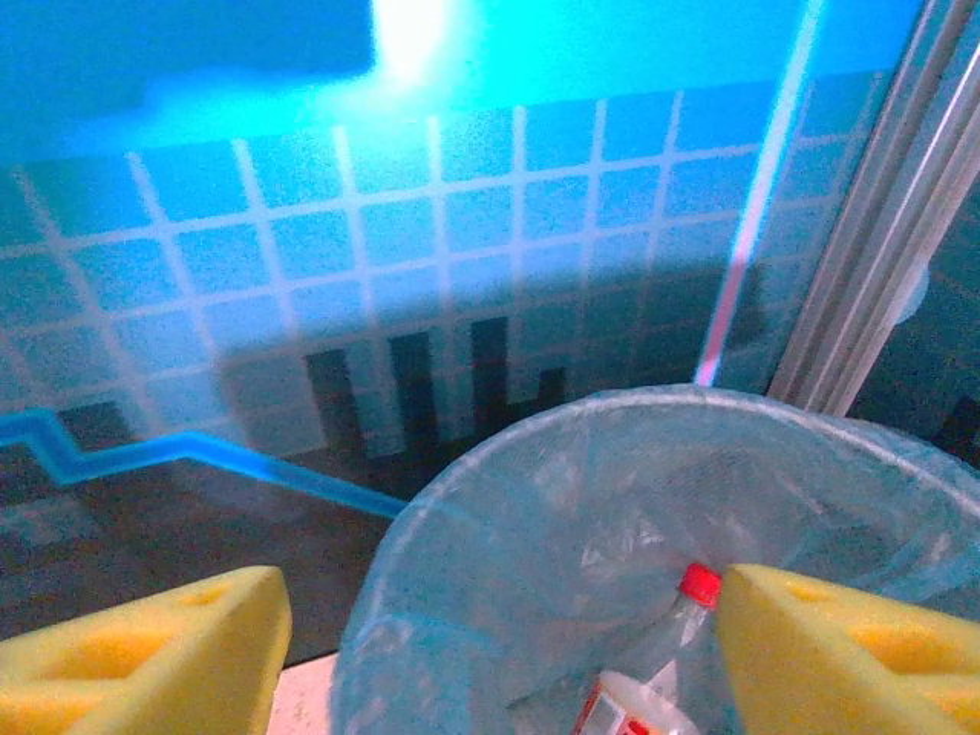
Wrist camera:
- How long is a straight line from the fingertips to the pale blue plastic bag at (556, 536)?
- 19.9 cm.
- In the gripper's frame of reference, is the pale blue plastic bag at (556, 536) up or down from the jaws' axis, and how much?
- 12.3 cm down.
